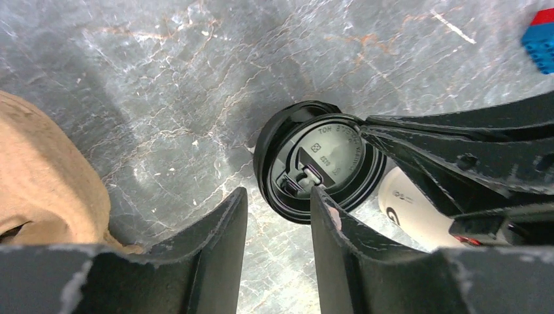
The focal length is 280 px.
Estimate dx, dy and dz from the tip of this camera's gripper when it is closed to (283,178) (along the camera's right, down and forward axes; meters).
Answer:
(0.004, -0.004, 0.054)

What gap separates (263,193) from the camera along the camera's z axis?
200mm

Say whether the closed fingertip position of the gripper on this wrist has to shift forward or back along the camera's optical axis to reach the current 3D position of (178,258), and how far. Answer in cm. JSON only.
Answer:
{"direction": "back", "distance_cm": 8.5}

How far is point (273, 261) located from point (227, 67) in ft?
0.581

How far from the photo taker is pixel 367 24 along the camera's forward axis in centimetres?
24.2

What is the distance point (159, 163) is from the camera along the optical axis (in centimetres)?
20.8

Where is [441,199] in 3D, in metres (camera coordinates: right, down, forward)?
(0.100, 0.026, 0.176)

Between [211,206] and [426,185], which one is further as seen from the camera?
[211,206]

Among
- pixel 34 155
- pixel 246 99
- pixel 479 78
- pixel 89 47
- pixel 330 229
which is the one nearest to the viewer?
pixel 330 229

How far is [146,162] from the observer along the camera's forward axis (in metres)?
0.205

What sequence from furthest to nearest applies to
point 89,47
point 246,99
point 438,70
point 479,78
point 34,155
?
point 479,78
point 438,70
point 246,99
point 89,47
point 34,155

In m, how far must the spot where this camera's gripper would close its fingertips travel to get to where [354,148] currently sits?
0.089

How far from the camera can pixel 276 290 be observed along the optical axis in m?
0.275

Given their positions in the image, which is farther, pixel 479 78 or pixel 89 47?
pixel 479 78

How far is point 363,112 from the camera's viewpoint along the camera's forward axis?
0.262 metres

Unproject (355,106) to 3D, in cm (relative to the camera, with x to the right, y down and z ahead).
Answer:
(6.8, -4.7, 25.7)

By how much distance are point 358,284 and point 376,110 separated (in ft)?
0.761

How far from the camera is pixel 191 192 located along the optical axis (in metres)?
0.222

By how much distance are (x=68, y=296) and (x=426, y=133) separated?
0.544 feet

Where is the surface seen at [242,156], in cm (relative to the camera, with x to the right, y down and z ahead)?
(-3.2, -0.1, 23.0)

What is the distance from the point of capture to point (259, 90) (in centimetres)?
22.2

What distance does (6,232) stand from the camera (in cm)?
15.2

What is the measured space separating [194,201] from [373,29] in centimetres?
21.0

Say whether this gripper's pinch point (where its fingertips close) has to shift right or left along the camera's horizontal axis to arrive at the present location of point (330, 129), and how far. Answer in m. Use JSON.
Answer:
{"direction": "right", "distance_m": 0.036}

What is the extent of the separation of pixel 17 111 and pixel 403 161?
0.680 feet

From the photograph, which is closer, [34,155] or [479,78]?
[34,155]
